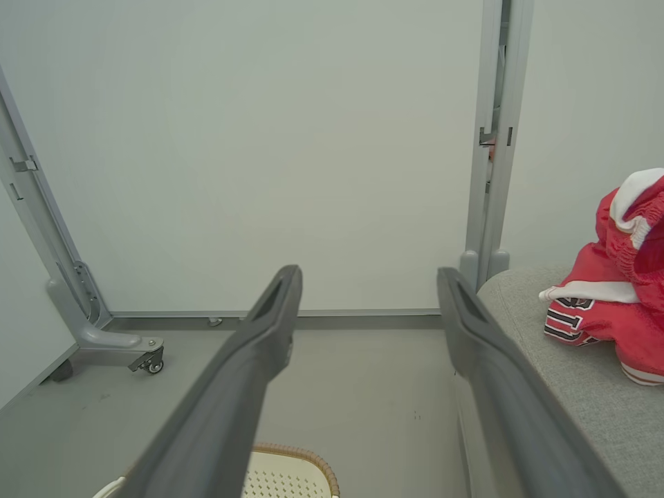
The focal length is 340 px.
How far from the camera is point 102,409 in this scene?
757 millimetres

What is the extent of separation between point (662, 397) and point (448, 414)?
443 mm

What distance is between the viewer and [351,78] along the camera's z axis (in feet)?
2.04

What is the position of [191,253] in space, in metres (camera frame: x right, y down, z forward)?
(-0.335, 0.012, 0.837)

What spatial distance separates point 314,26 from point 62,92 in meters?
0.53

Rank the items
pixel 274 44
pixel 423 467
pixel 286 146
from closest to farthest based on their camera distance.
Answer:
pixel 423 467 → pixel 274 44 → pixel 286 146

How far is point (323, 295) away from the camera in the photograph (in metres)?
0.84

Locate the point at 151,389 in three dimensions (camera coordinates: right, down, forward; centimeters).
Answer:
(-40.9, 32.1, 79.2)

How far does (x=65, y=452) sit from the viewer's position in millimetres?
669

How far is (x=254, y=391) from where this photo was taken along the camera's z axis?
0.08m

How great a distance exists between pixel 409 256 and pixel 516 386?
0.71m

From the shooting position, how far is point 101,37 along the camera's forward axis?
647 mm

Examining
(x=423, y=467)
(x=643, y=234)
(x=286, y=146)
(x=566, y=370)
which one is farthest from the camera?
(x=286, y=146)

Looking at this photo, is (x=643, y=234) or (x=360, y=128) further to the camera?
(x=360, y=128)

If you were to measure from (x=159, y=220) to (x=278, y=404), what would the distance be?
0.49m

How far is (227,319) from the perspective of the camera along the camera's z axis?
990 millimetres

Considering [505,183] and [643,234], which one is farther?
[505,183]

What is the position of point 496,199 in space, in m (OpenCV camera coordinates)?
(0.341, -0.102, 0.678)

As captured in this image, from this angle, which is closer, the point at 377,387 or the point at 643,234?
the point at 643,234

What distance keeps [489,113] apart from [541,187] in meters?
0.19

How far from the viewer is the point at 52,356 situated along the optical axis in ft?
2.53

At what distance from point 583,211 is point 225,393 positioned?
0.81 meters

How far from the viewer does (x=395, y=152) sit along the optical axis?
2.192 feet
